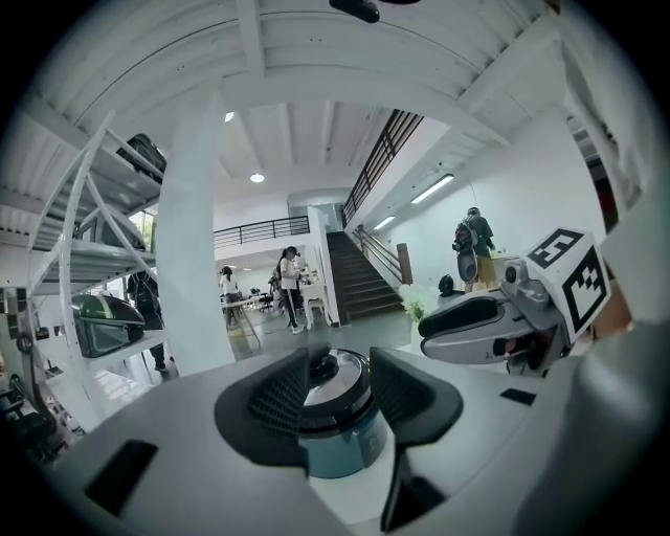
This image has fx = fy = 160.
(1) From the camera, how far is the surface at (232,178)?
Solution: 578.9 centimeters
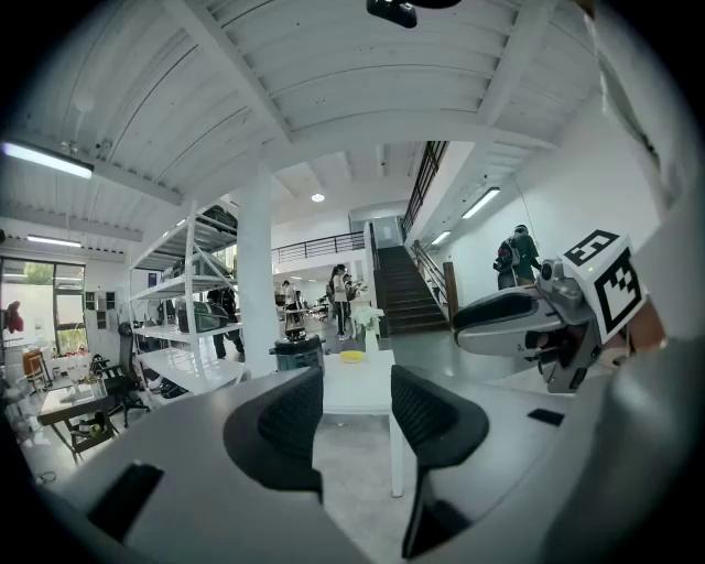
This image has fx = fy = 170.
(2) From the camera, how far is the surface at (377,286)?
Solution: 312.3 centimeters
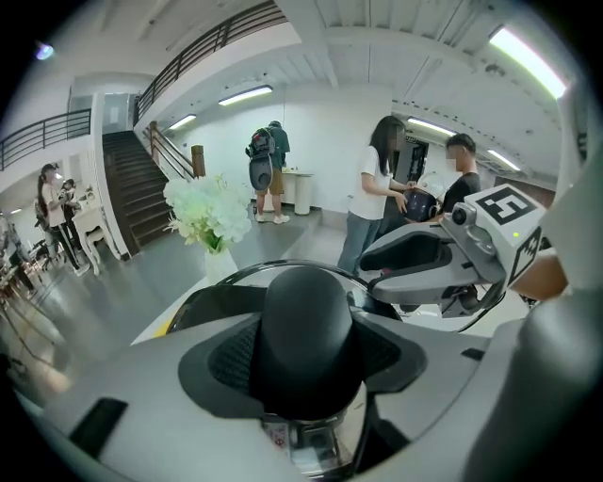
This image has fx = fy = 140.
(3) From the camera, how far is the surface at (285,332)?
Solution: 8.1 centimeters
